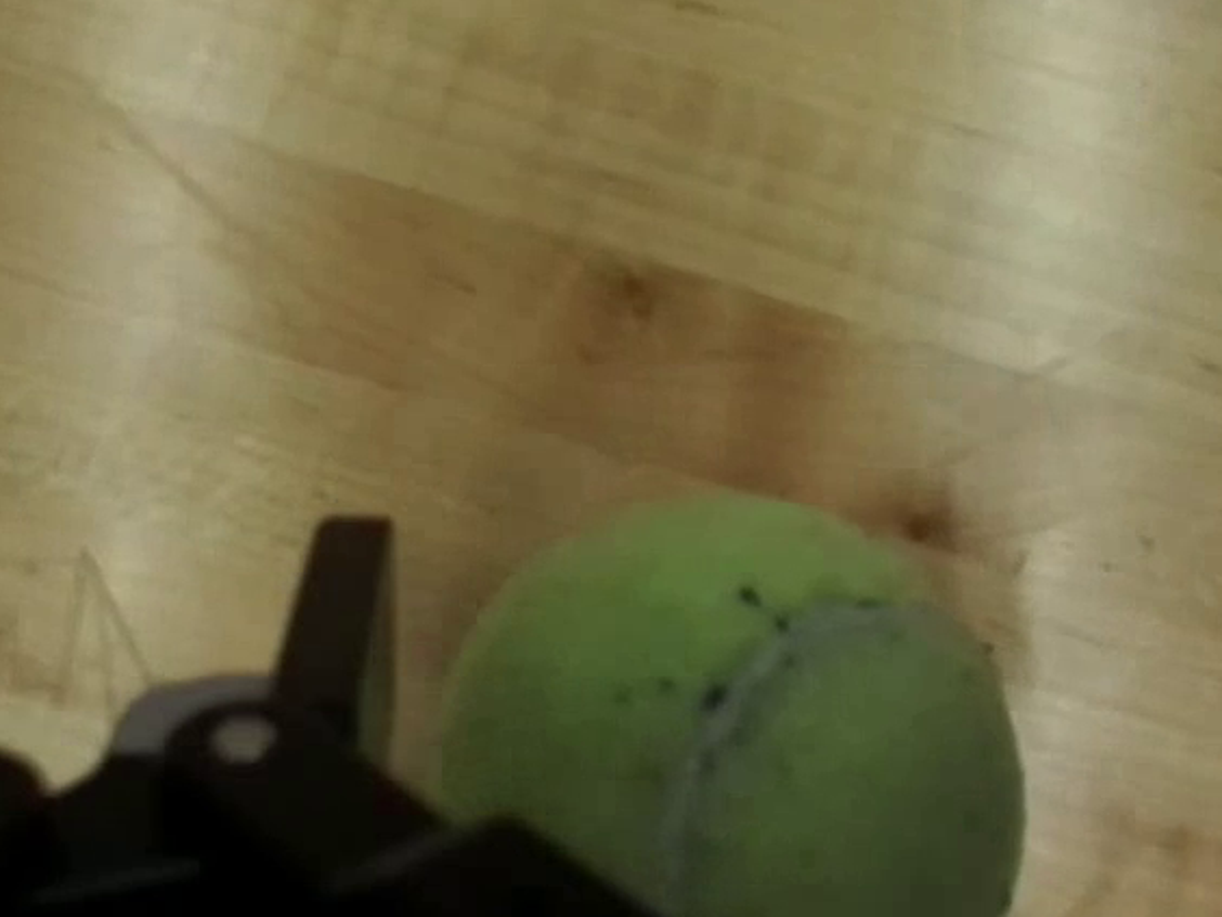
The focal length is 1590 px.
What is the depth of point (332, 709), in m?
0.122
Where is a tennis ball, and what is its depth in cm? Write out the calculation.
Location: (742, 753)
Edges: (499, 590), (1021, 859)
Apparent size = √((1021 − 499)² + (859 − 590)²) = 587 px
Actual size ≈ 6.4 cm
Distance = focal length × actual size ÷ apparent size = 1590 × 6.4 ÷ 587 = 17.3 cm
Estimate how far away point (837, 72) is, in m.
0.215
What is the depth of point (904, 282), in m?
0.216
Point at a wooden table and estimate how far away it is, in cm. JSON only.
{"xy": [547, 137], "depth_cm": 21.4}
